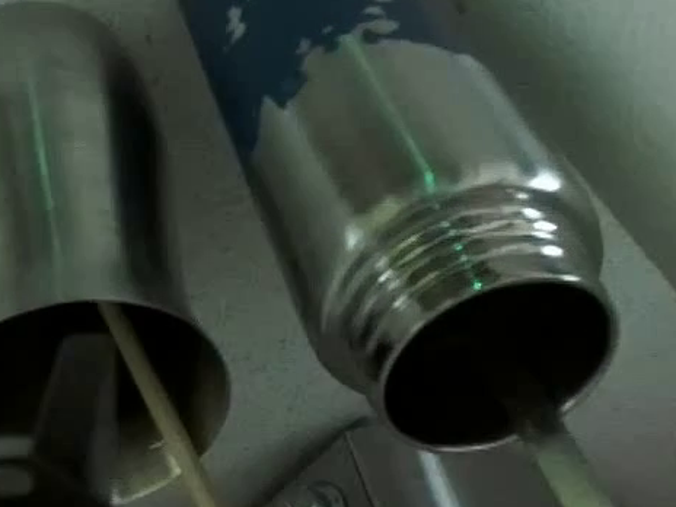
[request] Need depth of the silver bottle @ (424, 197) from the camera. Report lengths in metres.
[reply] ~0.236 m.
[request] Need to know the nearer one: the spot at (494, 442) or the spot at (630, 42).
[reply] The spot at (494, 442).
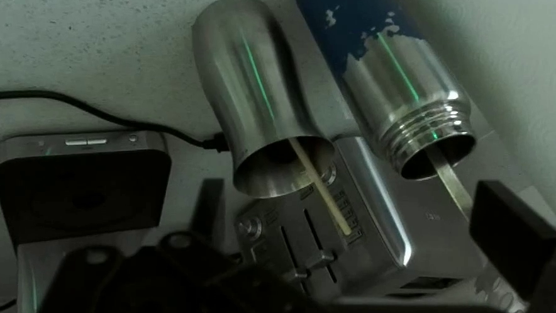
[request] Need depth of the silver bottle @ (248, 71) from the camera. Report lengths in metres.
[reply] ~0.354 m.
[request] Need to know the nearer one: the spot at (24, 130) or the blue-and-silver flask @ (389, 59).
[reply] The blue-and-silver flask @ (389, 59).
